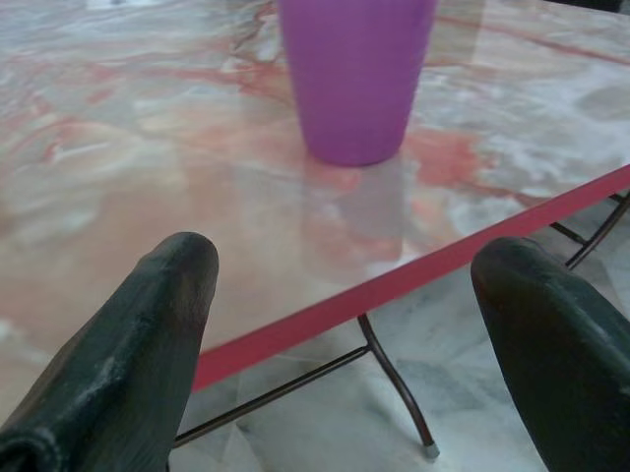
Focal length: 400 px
* **the cup located at (356, 69) vs the point at (365, 439) closest:** cup located at (356, 69)
* **the point at (500, 359) depth value (cm):** 8.8
* **the point at (357, 93) range from camera (cm):** 18.9
